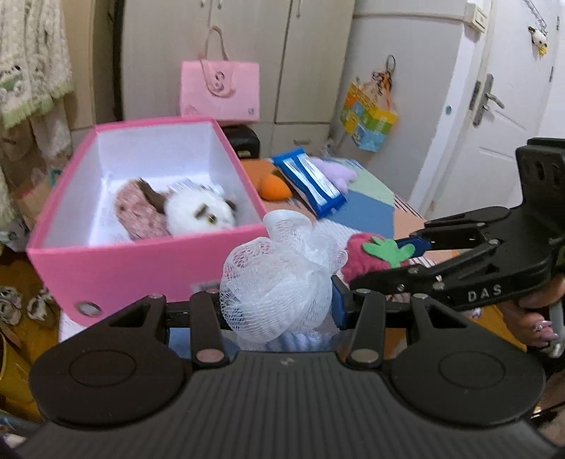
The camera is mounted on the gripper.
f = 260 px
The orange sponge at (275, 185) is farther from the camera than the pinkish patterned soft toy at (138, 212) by 119 mm.
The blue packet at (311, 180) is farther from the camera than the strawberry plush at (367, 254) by 255 mm.
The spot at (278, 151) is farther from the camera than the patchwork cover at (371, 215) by 922 mm.
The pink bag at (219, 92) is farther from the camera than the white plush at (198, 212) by 648 mm.
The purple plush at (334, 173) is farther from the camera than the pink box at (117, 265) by 302 mm.
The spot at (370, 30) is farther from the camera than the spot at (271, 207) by 571 mm.
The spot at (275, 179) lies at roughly 416 mm from the camera.
